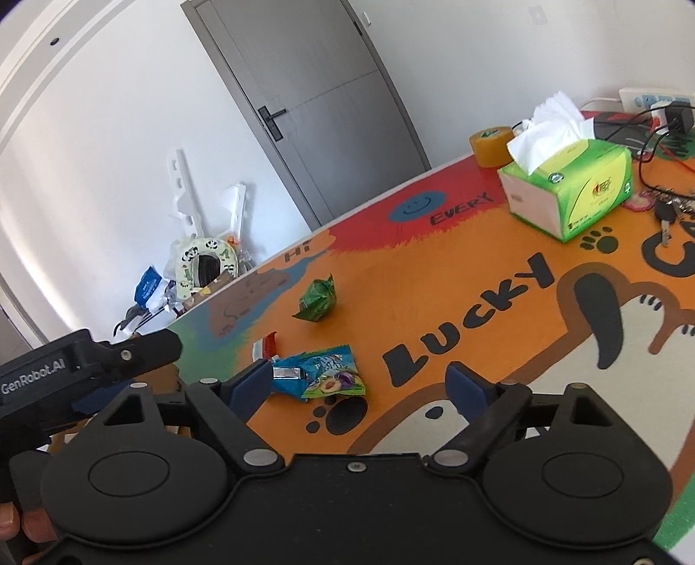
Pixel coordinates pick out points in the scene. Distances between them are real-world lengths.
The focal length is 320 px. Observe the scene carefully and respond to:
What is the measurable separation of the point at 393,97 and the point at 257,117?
81.2cm

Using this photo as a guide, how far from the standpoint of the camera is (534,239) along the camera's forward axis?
289mm

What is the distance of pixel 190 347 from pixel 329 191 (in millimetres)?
1602

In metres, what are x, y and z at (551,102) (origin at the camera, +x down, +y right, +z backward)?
(-0.198, 0.207, -0.262)

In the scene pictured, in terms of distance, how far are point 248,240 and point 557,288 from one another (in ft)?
6.309

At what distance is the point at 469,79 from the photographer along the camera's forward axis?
974 mm

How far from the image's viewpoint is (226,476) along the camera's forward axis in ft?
0.160

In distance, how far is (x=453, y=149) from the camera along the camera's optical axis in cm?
147.8

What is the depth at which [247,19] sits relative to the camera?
51.57 inches

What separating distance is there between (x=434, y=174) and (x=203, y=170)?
160.8cm

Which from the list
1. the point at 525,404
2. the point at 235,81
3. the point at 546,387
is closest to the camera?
the point at 525,404

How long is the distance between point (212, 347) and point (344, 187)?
1654 mm

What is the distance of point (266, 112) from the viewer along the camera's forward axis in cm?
161.6

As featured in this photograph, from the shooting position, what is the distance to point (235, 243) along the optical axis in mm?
1690

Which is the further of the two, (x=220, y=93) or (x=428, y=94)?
(x=220, y=93)

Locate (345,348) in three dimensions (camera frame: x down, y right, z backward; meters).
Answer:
(0.054, -0.011, -0.283)

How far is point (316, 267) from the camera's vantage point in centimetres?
46.8

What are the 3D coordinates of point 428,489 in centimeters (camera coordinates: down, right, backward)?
(3.6, 1.3, -4.8)

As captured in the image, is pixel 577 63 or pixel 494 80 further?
pixel 494 80

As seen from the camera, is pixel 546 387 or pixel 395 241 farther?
pixel 395 241

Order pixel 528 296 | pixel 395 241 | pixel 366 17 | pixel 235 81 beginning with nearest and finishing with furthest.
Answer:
pixel 528 296
pixel 395 241
pixel 366 17
pixel 235 81

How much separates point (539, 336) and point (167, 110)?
2.056m

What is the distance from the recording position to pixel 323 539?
0.037m
